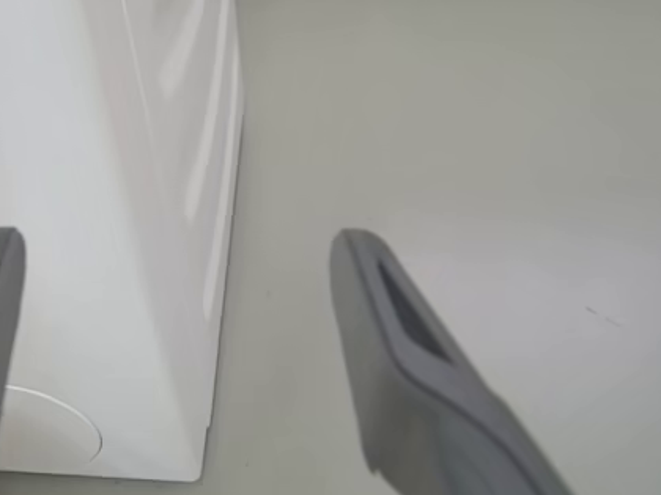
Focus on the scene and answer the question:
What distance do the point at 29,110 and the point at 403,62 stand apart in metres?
0.58

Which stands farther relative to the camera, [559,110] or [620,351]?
[559,110]

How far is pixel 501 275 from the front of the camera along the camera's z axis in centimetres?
62.3

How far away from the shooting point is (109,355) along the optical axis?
382 mm

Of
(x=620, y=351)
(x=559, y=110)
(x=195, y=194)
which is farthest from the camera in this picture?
(x=559, y=110)

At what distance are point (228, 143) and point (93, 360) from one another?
9.28 inches

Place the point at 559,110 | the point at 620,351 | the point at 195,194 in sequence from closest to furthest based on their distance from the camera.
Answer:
the point at 195,194 → the point at 620,351 → the point at 559,110

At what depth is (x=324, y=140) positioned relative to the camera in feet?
2.37

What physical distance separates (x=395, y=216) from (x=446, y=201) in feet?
0.15

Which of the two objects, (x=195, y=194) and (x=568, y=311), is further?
(x=568, y=311)

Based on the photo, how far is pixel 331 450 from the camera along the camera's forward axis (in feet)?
1.75

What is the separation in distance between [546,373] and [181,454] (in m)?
0.25

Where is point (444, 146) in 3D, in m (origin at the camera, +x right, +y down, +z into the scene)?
(0.098, -0.091, 0.717)

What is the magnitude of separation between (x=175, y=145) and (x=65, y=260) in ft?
0.26

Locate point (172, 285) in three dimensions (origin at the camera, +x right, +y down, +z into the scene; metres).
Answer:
(-0.075, 0.018, 0.366)

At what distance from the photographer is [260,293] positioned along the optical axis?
0.61m

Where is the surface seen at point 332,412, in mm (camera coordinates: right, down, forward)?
(-2, 108, 548)

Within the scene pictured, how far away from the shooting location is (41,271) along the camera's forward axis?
0.33 meters

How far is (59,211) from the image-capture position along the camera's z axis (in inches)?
12.00

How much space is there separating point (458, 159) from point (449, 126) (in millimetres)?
46

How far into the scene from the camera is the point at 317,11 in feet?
2.85

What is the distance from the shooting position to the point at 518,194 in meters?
0.68

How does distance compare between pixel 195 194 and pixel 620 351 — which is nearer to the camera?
pixel 195 194
